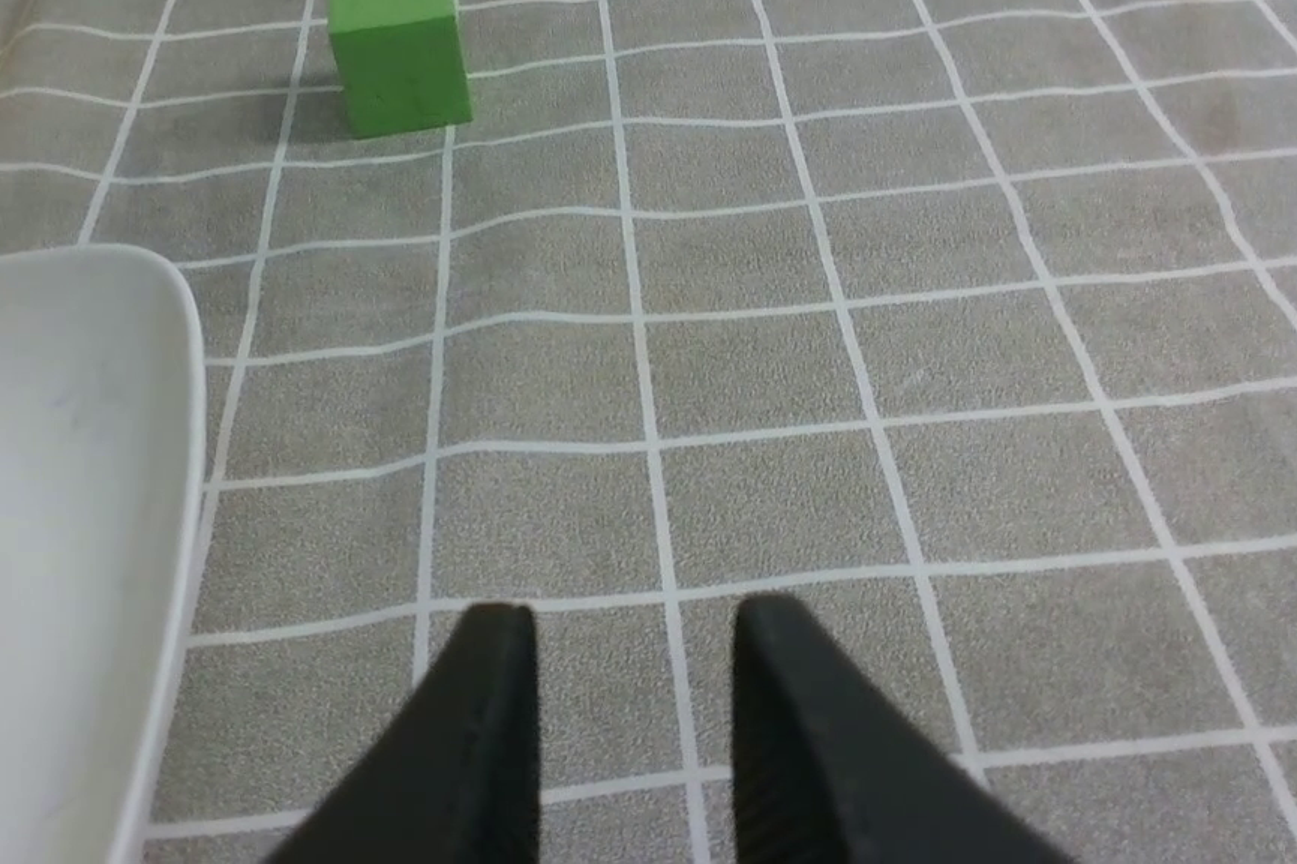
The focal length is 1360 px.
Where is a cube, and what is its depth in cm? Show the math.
Location: (399, 50)
Opposite edges: (334, 59), (460, 39)
Apparent size = sqrt((460 - 334)**2 + (59 - 39)**2) = 128 px
Physical size ~ 3.6 cm
Distance = focal length * physical size / apparent size = 1360 * 3.6 / 128 = 38.2 cm
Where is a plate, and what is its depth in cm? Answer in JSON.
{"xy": [83, 384], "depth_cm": 30.8}
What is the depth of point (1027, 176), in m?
0.355
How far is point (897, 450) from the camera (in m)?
0.290
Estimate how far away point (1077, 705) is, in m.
0.243
